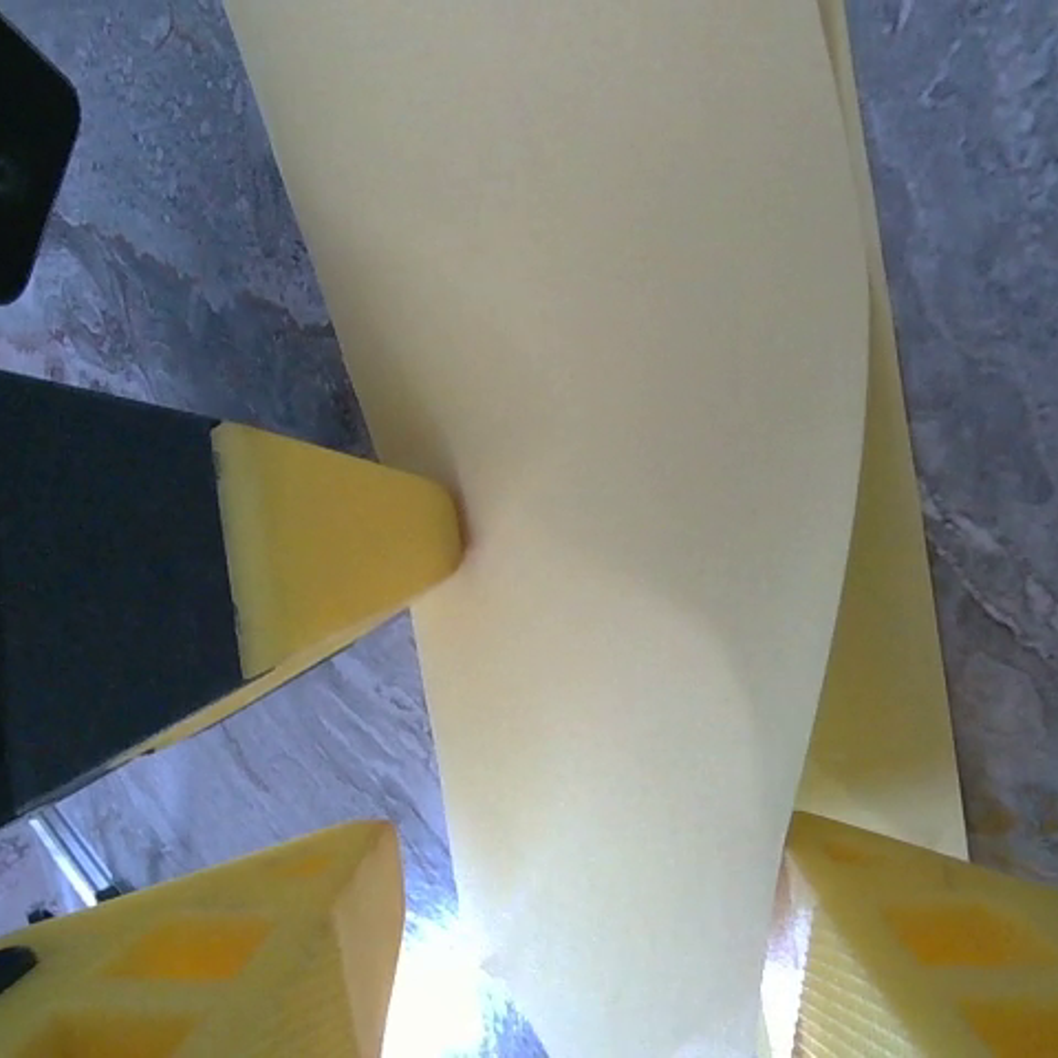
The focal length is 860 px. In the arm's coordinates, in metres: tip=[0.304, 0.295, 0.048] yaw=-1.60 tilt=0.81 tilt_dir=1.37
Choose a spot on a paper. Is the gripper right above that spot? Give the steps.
Paper: pixel (576, 210)
Spot straight below the gripper: (741, 746)
Offset right in the picture ≈ -0.026 m
Offset up in the picture ≈ 0.067 m
Picture right, in the arm's axes = (cos(yaw), sin(yaw)) = (cos(-1.60), sin(-1.60)) = (-0.029, -1.000)
Picture up, in the arm's axes = (-sin(yaw), cos(yaw)) = (1.000, -0.029)
Move = offset right * picture right + offset up * picture up = -0.026 * (-0.029, -1.000) + 0.067 * (1.000, -0.029) = (0.068, 0.024) m
Goal = tip + move = (0.304, 0.295) + (0.068, 0.024) = (0.372, 0.319) m
Distance to move = sqrt(0.068^2 + 0.024^2) = 0.072 m
Lined up (within 0.02 m)? 0.072 >= 0.02, so no
